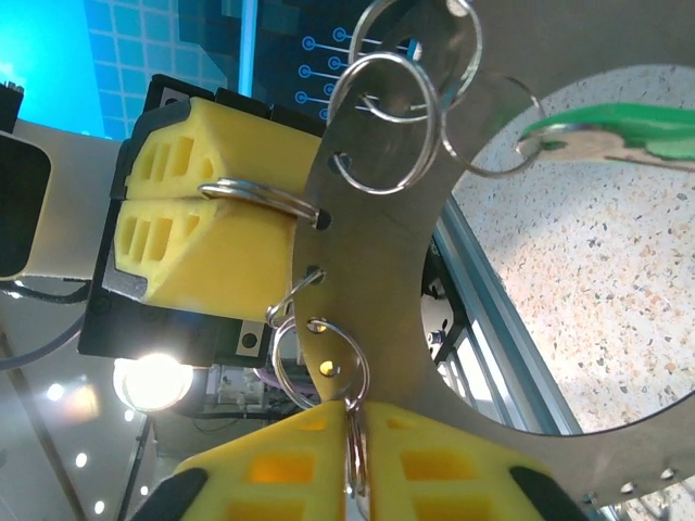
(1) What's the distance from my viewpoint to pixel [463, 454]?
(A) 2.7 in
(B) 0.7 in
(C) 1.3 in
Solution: A
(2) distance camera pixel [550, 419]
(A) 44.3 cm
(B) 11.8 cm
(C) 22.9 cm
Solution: C
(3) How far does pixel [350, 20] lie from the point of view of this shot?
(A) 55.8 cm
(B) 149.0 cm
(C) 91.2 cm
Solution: A
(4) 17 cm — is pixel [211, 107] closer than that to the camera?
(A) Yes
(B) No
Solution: A
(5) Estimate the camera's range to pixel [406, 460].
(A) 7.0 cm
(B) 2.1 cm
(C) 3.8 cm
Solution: A
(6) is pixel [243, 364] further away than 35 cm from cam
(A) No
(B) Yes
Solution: A
